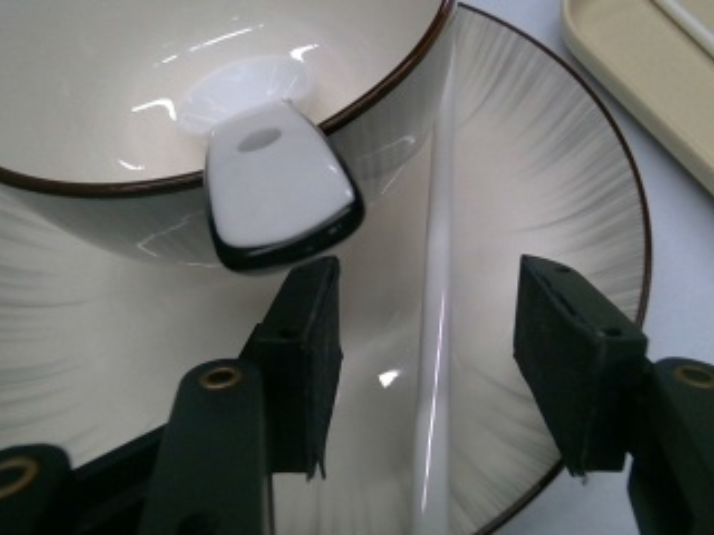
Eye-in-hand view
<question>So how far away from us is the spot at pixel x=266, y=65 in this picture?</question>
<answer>5.9 in.</answer>
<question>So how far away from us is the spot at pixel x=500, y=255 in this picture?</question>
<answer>5.4 in.</answer>
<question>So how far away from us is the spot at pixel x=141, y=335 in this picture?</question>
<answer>5.5 in.</answer>
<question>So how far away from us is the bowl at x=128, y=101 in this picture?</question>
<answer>5.5 in.</answer>
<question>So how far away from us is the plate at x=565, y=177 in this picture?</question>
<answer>5.4 in.</answer>
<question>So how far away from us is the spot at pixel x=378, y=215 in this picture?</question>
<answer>5.9 in.</answer>
